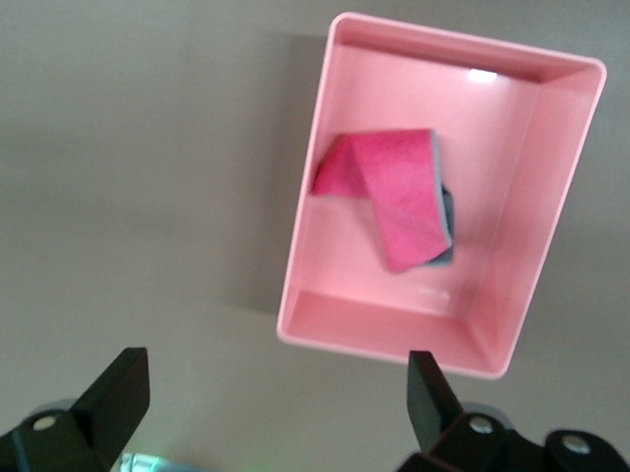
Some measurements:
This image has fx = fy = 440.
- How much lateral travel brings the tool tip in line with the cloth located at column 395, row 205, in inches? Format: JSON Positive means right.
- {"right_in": 3.9}
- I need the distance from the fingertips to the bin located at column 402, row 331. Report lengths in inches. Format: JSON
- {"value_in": 14.5}
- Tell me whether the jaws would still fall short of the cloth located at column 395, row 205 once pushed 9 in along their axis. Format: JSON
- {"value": true}
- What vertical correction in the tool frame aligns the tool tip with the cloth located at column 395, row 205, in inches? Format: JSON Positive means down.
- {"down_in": -0.8}
